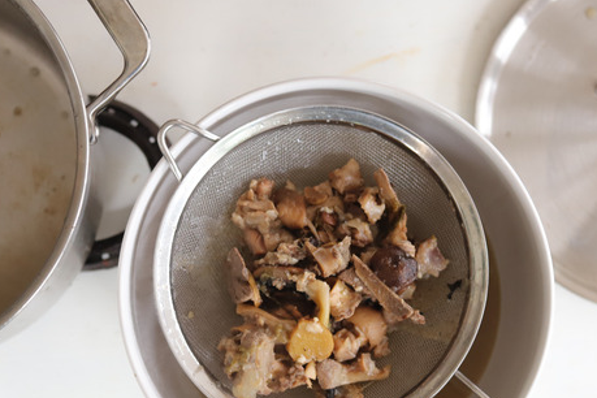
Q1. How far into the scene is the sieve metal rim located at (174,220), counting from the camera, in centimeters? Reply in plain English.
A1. In this image, the depth of the sieve metal rim located at (174,220) is roughly 45.7 centimeters.

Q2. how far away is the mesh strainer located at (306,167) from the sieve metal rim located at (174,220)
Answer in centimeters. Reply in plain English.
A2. From the sieve metal rim located at (174,220) to the mesh strainer located at (306,167) it is 9.5 centimeters.

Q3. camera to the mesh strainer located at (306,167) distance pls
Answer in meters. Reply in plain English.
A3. Relative to the camera, the mesh strainer located at (306,167) sits at a depth of 0.483 meters.

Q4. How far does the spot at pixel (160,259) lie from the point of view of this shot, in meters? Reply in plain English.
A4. Seen from the camera, the spot at pixel (160,259) lies at a depth of 0.453 meters.

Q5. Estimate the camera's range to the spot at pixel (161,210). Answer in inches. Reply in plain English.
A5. The depth of the spot at pixel (161,210) is 18.2 inches.

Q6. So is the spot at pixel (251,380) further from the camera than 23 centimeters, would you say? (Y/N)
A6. Y

